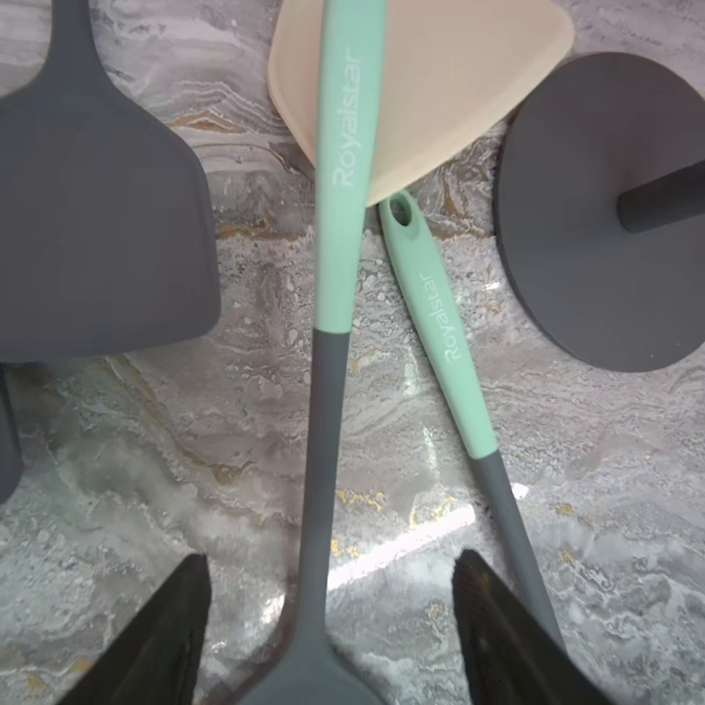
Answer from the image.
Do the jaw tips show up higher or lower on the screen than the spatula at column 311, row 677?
The jaw tips are higher in the image.

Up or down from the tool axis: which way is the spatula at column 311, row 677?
Move down.

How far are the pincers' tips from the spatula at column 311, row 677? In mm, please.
90 mm from the fingertips.

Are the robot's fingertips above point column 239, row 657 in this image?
Yes.

